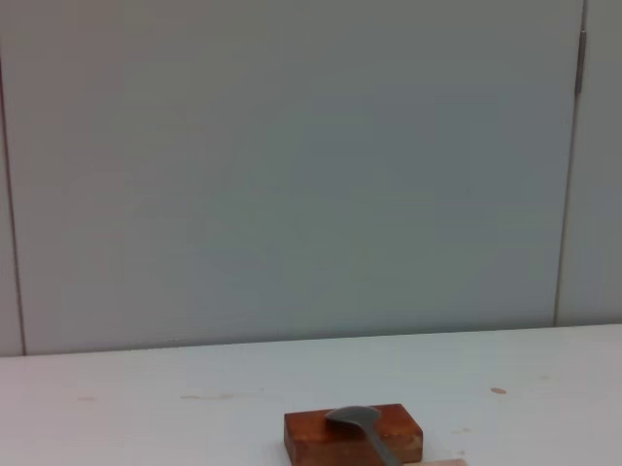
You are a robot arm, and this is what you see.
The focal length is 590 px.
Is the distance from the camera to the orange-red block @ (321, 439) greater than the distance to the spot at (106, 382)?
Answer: no
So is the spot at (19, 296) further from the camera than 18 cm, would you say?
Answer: yes
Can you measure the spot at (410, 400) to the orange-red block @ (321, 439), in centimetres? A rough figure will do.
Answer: Looks like 10 cm.
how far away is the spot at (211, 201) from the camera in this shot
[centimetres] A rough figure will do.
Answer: 41 cm or so.
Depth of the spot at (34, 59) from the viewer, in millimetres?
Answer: It's 374 mm away.
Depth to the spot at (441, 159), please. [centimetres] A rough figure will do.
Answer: It's roughly 43 cm from the lens.
